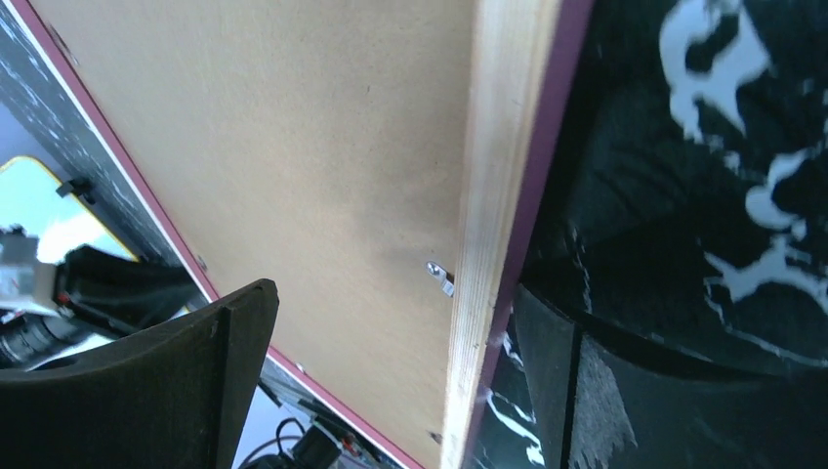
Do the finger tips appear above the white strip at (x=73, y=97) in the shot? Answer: no
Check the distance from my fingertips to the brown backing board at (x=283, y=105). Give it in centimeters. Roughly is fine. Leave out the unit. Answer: 9
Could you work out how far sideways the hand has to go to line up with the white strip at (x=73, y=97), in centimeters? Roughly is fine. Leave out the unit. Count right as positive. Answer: -25
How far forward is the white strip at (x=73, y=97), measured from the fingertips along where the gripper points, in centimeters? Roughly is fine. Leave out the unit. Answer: 21
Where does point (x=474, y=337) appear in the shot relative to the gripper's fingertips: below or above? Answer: below
